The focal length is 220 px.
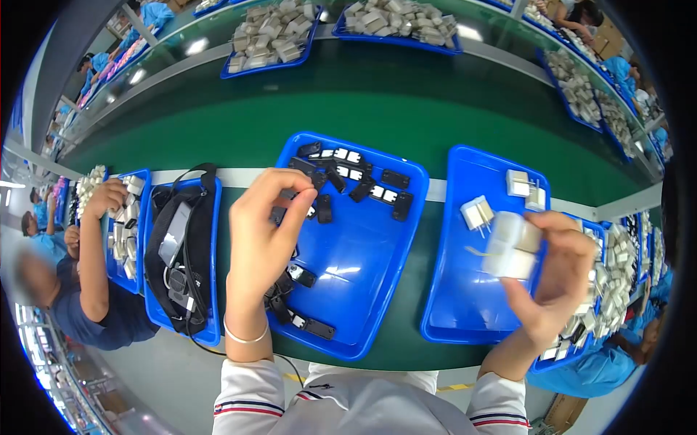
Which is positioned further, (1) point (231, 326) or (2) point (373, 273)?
(2) point (373, 273)

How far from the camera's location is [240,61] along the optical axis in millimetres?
430

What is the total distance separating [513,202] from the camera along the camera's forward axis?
0.324m

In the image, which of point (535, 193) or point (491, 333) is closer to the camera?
point (491, 333)

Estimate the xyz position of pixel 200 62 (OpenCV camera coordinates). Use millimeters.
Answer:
(-592, -647, 647)

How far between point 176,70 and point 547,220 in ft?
4.162

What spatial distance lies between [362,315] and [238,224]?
25.2 centimetres

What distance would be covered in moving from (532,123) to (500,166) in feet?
3.619

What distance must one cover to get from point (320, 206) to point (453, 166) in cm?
23.1

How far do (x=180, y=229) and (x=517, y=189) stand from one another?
62.5 cm

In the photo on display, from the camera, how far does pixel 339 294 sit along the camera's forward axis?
34.1 cm

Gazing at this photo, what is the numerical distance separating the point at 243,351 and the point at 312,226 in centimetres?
22.6

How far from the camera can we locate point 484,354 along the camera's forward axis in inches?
10.26

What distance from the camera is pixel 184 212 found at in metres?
0.347

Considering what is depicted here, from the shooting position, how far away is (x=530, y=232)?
4.69 inches

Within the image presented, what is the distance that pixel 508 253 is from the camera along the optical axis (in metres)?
0.124

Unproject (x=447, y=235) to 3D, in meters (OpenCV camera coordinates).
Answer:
(0.167, 0.034, 0.315)

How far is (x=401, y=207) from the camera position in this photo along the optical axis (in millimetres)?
345

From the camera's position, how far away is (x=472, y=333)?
11.10 inches

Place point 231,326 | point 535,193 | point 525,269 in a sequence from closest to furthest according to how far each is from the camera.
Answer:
point 525,269 < point 231,326 < point 535,193

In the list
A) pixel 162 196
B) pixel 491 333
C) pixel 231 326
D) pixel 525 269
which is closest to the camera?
pixel 525 269

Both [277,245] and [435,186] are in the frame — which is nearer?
[277,245]

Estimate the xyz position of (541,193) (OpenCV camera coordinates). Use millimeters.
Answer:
(393, -39, 295)
